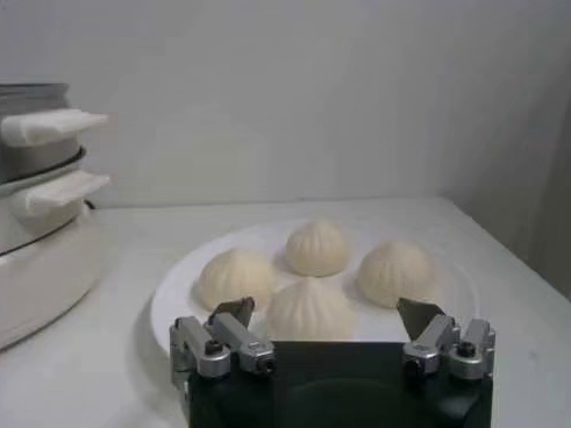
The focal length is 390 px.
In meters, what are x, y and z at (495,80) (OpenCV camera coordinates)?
(0.354, -0.224, 0.626)

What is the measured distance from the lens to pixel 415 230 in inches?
23.18

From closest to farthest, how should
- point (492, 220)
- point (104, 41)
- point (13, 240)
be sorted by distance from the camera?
point (13, 240), point (104, 41), point (492, 220)

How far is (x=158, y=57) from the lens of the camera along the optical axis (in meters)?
0.612

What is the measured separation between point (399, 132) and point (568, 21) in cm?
31.3

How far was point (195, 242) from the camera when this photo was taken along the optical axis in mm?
559

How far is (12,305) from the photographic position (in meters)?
0.347

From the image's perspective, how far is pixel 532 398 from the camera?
0.288 metres

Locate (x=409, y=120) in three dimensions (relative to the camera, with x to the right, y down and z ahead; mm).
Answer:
(214, -161, 651)

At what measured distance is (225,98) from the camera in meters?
0.635

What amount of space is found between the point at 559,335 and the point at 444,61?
17.68 inches

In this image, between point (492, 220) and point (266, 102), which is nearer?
point (266, 102)

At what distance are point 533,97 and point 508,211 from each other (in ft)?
0.696

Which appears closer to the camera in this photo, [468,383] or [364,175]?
[468,383]

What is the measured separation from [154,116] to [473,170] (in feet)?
1.859

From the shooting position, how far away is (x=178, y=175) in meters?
0.682

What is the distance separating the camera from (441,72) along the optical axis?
62.1 centimetres

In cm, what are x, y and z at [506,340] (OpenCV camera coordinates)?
(21.5, 12.3, 35.9)

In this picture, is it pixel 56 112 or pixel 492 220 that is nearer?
pixel 56 112

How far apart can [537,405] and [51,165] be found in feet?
1.498

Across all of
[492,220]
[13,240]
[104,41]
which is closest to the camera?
[13,240]

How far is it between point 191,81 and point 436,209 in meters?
0.469

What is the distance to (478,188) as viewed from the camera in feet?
2.298
